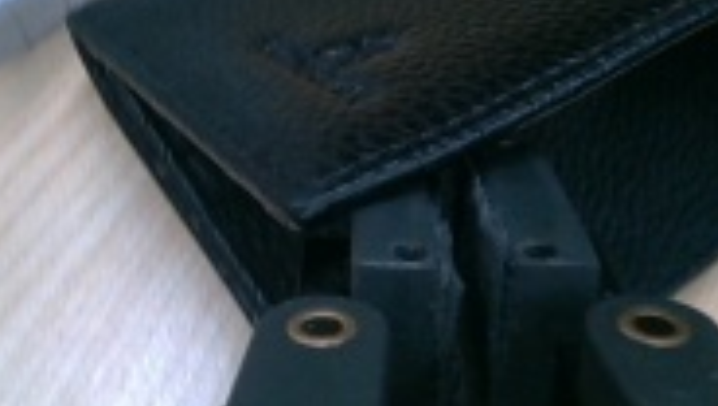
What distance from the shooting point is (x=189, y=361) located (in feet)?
0.452

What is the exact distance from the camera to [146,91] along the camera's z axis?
0.104m

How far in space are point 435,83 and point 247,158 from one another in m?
0.022

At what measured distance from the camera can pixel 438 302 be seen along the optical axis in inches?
3.12

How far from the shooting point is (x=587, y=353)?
0.072 meters

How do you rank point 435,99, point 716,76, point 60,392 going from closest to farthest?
point 435,99 < point 60,392 < point 716,76

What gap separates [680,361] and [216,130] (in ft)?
0.174

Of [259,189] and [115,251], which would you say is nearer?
[259,189]

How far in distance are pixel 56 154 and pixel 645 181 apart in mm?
104

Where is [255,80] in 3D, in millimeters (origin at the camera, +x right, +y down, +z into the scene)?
(-12, -15, 99)

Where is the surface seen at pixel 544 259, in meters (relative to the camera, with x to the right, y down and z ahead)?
(0.016, 0.005, 0.075)

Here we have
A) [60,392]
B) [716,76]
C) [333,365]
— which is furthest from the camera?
[716,76]

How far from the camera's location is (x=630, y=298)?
0.076 metres

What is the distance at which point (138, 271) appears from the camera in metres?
0.142

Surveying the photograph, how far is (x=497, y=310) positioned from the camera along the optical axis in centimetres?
7.9

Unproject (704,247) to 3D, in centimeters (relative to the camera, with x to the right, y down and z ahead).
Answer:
(5.9, 0.7, 14.5)

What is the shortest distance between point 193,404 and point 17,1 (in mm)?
77

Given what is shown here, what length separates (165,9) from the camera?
0.124m

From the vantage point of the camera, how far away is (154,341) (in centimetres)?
13.8

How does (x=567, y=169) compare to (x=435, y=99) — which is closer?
(x=435, y=99)

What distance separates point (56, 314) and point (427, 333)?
0.267 feet

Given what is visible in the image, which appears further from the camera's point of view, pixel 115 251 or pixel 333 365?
pixel 115 251
